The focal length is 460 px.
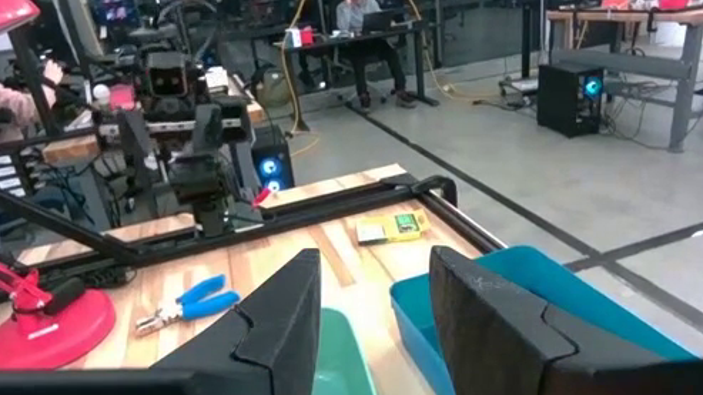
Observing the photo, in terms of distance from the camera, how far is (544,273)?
535 mm

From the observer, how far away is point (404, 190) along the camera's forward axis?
0.86 m

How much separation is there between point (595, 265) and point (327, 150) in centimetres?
232.5

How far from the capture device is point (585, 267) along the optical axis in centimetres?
203.2

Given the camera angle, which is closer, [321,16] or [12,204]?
[12,204]

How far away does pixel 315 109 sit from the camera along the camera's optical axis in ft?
16.73

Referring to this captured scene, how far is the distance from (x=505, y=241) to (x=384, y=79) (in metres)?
3.14

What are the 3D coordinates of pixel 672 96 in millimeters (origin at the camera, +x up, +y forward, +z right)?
(687, 3191, 2176)

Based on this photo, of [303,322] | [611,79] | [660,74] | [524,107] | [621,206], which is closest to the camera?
[303,322]

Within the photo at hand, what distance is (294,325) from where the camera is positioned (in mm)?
71

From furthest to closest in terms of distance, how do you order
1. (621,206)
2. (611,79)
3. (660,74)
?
(611,79)
(660,74)
(621,206)

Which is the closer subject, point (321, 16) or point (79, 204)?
point (79, 204)

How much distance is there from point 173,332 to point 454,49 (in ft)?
16.92

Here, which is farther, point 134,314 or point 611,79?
point 611,79

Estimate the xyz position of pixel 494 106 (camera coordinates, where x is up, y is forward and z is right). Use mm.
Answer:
(861, 4430, 1342)

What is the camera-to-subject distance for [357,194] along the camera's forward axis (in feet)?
2.87

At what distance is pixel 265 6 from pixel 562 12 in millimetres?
2639

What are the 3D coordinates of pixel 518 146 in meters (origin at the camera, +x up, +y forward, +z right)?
(0.375, 3.432, 1.216)

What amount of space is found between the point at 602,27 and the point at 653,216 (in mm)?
1875

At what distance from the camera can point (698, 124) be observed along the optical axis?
341.8 centimetres

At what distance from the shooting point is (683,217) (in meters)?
2.31

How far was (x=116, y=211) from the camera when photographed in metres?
1.75

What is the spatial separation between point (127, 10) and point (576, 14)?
3.12m
